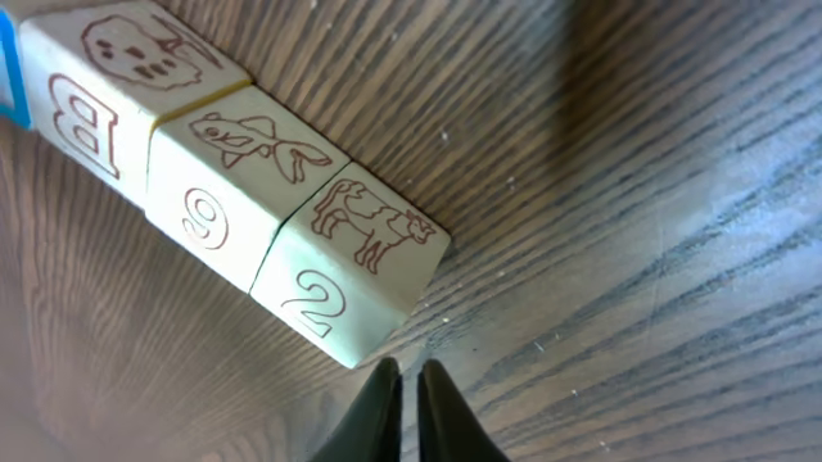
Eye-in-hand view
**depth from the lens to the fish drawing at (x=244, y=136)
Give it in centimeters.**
9.0 cm

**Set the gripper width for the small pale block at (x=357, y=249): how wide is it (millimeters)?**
31 mm

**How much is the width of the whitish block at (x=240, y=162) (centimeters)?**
3.0 cm

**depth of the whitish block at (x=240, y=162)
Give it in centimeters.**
8.6 cm

